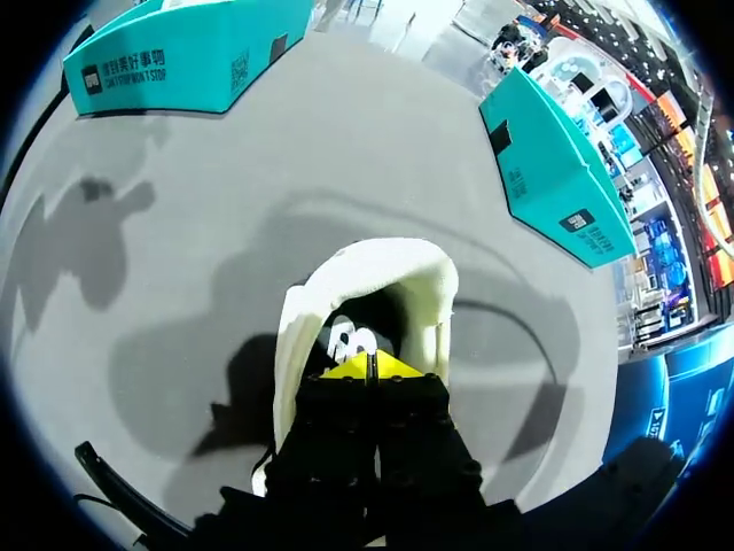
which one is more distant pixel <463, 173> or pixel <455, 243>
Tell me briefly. Pixel <463, 173> is farther.
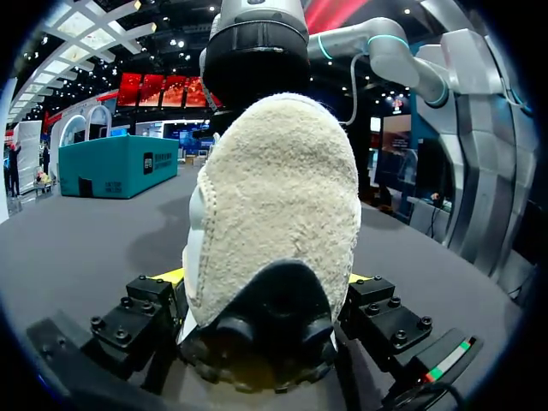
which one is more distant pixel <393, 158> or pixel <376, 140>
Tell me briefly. Pixel <376, 140> is farther.
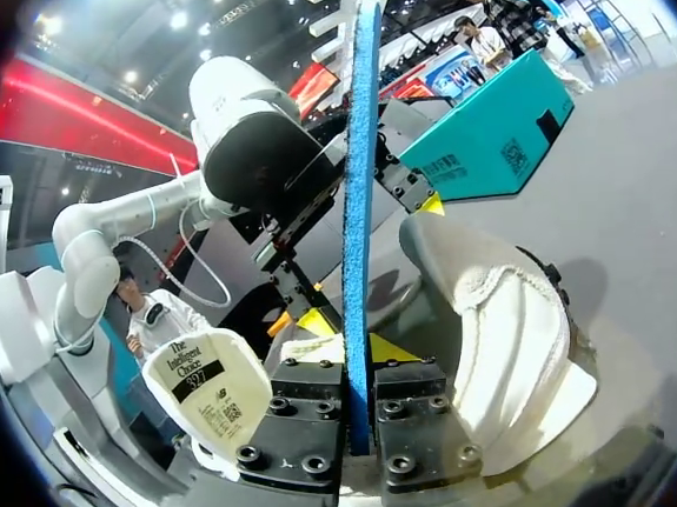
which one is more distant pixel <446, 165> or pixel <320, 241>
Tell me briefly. Pixel <320, 241> is farther.
